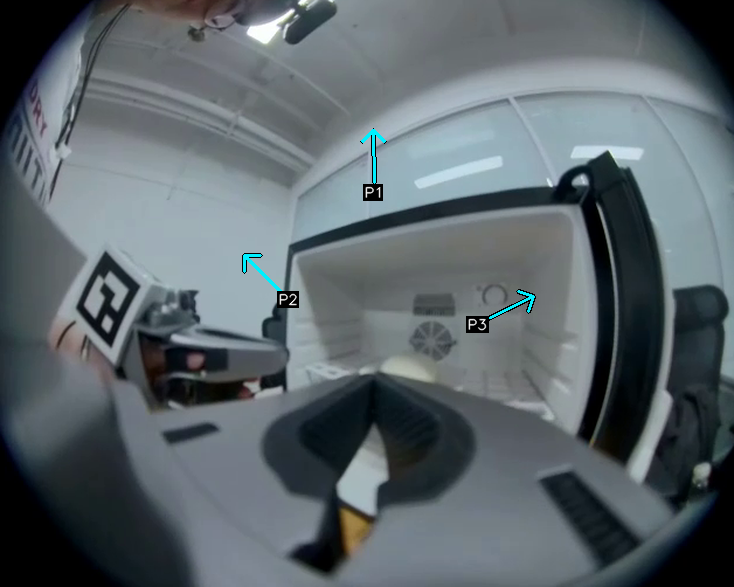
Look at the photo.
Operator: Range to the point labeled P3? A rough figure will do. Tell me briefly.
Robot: Somewhere near 193 mm.
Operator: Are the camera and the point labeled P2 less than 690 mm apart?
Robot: no
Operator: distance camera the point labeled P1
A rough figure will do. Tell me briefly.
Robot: It's about 1217 mm away.
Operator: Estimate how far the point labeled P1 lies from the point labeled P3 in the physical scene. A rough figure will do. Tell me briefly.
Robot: Roughly 1785 mm.
